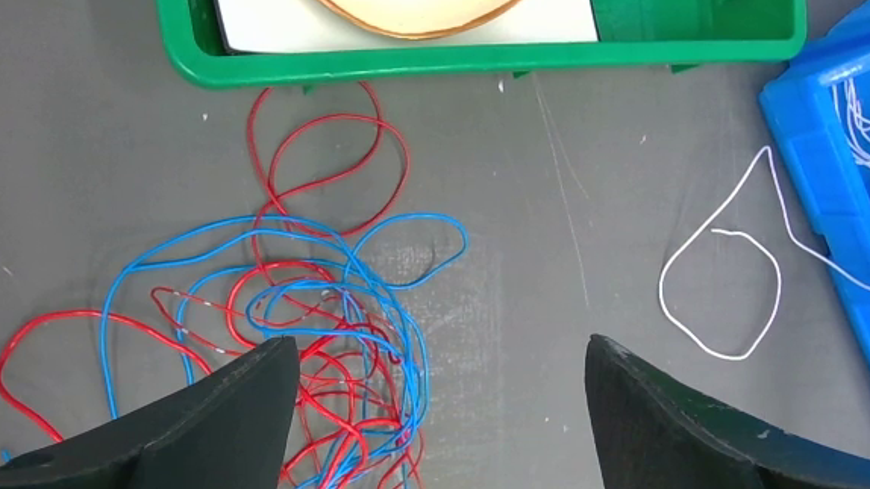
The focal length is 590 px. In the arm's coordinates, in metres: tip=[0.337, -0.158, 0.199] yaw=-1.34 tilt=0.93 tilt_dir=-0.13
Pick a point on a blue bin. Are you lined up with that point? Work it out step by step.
Blue bin: pixel (858, 209)
Spot straight below the gripper: (297, 305)
Gap right in the picture ≈ 0.379 m
Gap up in the picture ≈ 0.057 m
Picture right, in the arm's axes = (cos(yaw), sin(yaw)) = (cos(-1.34), sin(-1.34)) = (0.229, -0.973)
Picture up, in the arm's axes = (-sin(yaw), cos(yaw)) = (0.973, 0.229)
Move = gap right × picture right + gap up × picture up = 0.379 × (0.229, -0.973) + 0.057 × (0.973, 0.229) = (0.142, -0.356) m
New position = tip + move = (0.337, -0.158) + (0.142, -0.356) = (0.479, -0.514) m
Length of the move = √(0.142² + (-0.356)²) = 0.383 m
Lined up (within 0.02 m)? 0.383 ≥ 0.02, so no
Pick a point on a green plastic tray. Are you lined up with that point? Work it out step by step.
Green plastic tray: pixel (726, 2)
Spot straight below the gripper: (297, 305)
Gap right in the picture ≈ 0.285 m
Gap up in the picture ≈ 0.197 m
Picture right, in the arm's axes = (cos(yaw), sin(yaw)) = (cos(-1.34), sin(-1.34)) = (0.229, -0.973)
Picture up, in the arm's axes = (-sin(yaw), cos(yaw)) = (0.973, 0.229)
Move = gap right × picture right + gap up × picture up = 0.285 × (0.229, -0.973) + 0.197 × (0.973, 0.229) = (0.257, -0.232) m
New position = tip + move = (0.337, -0.158) + (0.257, -0.232) = (0.594, -0.390) m
Length of the move = √(0.257² + (-0.232)²) = 0.346 m
Lined up (within 0.02 m)? 0.346 ≥ 0.02, so no
